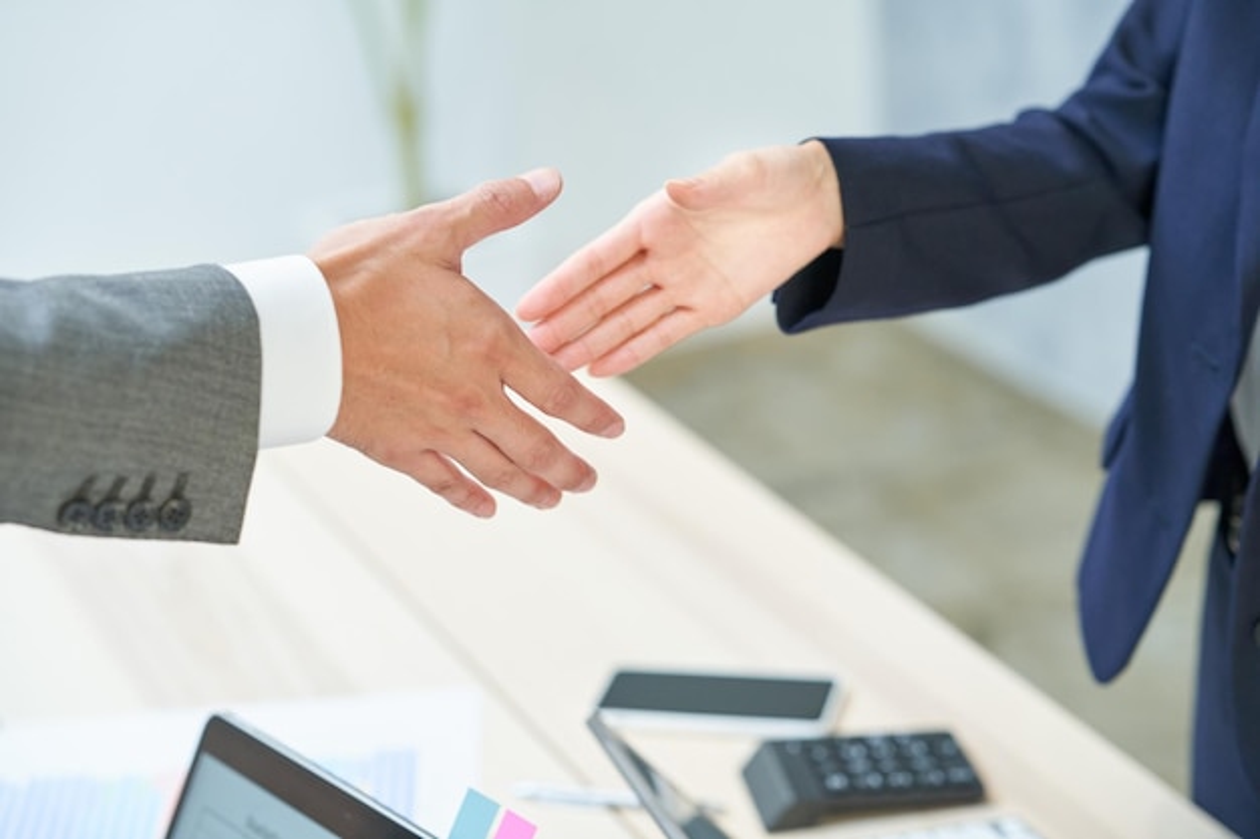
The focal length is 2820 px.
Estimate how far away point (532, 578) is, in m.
1.740
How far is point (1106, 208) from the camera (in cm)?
161.4
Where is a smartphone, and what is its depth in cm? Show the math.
Location: (723, 701)
Edge pixels: (600, 699), (840, 703)
Span in pixels = sqrt((840 - 600)**2 + (703 - 699)**2) = 240 px
Actual span ~ 13.5 cm
Distance from the camera = focal length * actual span / span in pixels = 2820 * 13.5 / 240 = 158.6 cm
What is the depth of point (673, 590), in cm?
171.8
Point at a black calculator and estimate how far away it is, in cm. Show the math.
Location: (858, 775)
Edge pixels: (747, 785), (973, 767)
Span in pixels = sqrt((973 - 747)**2 + (785 - 767)**2) = 227 px
Actual span ~ 12.0 cm
Distance from the camera = focal length * actual span / span in pixels = 2820 * 12.0 / 227 = 149.1 cm
